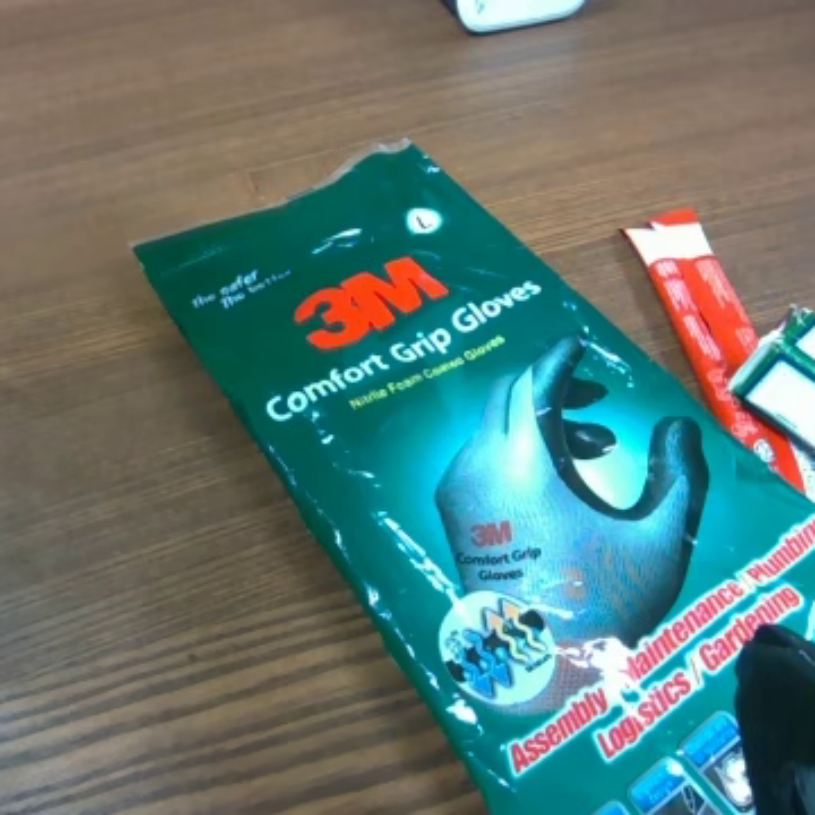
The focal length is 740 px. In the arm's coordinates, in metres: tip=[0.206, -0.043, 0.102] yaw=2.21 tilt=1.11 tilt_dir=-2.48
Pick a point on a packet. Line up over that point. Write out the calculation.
Packet: pixel (569, 542)
Where the gripper would land: below the image
Offset right in the image ~ 0.059 m
Offset up in the image ~ 0.071 m
Image right, in the arm's axes = (cos(yaw), sin(yaw)) = (cos(2.21), sin(2.21)) = (-0.597, 0.803)
Image up, in the arm's axes = (-sin(yaw), cos(yaw)) = (-0.803, -0.597)
Move = offset right * image right + offset up * image up = 0.059 * (-0.597, 0.803) + 0.071 * (-0.803, -0.597) = (-0.092, 0.005) m
Goal = tip + move = (0.206, -0.043) + (-0.092, 0.005) = (0.114, -0.038) m
Length of the move = sqrt((-0.092)**2 + 0.005**2) = 0.092 m
Lined up already (within 0.02 m)? 0.092 >= 0.02, so no
